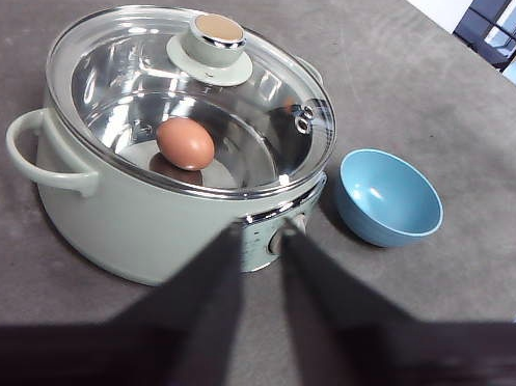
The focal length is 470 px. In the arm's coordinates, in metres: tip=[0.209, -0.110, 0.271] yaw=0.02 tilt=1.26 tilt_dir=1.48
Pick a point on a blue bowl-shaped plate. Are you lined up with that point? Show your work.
Blue bowl-shaped plate: at (390, 198)
Where the gripper would land, going straight down: below the picture
Offset right in the picture ≈ 0.229 m
Offset up in the picture ≈ 0.288 m
Picture right, in the arm's axes = (cos(yaw), sin(yaw)) = (cos(0.02), sin(0.02)) = (1.000, 0.020)
Picture up, in the arm's axes = (-sin(yaw), cos(yaw)) = (-0.020, 1.000)
Move = offset right × picture right + offset up × picture up = 0.229 × (1.000, 0.020) + 0.288 × (-0.020, 1.000) = (0.223, 0.293) m
Target = tip + move = (0.209, -0.110) + (0.223, 0.293) = (0.432, 0.183) m
Length of the move = √(0.223² + 0.293²) = 0.368 m
Lined up (within 0.02 m)? 0.368 ≥ 0.02, so no
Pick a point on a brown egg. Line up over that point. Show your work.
Brown egg: at (185, 144)
Where the gripper would land, going straight down: below the picture
Offset right in the picture ≈ -0.015 m
Offset up in the picture ≈ 0.229 m
Picture right, in the arm's axes = (cos(yaw), sin(yaw)) = (cos(0.02), sin(0.02)) = (1.000, 0.020)
Picture up, in the arm's axes = (-sin(yaw), cos(yaw)) = (-0.020, 1.000)
Move = offset right × picture right + offset up × picture up = -0.015 × (1.000, 0.020) + 0.229 × (-0.020, 1.000) = (-0.020, 0.229) m
Target = tip + move = (0.209, -0.110) + (-0.020, 0.229) = (0.189, 0.119) m
Length of the move = √((-0.020)² + 0.229²) = 0.230 m
Lined up before the move (within 0.02 m)? 0.230 ≥ 0.02, so no
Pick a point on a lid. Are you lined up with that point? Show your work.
Lid: at (265, 95)
Where the gripper would land, going straight down: below the picture
Offset right in the picture ≈ 0.053 m
Offset up in the picture ≈ 0.309 m
Picture right, in the arm's axes = (cos(yaw), sin(yaw)) = (cos(0.02), sin(0.02)) = (1.000, 0.020)
Picture up, in the arm's axes = (-sin(yaw), cos(yaw)) = (-0.020, 1.000)
Move = offset right × picture right + offset up × picture up = 0.053 × (1.000, 0.020) + 0.309 × (-0.020, 1.000) = (0.047, 0.310) m
Target = tip + move = (0.209, -0.110) + (0.047, 0.310) = (0.256, 0.200) m
Length of the move = √(0.047² + 0.310²) = 0.314 m
Lined up (within 0.02 m)? 0.314 ≥ 0.02, so no
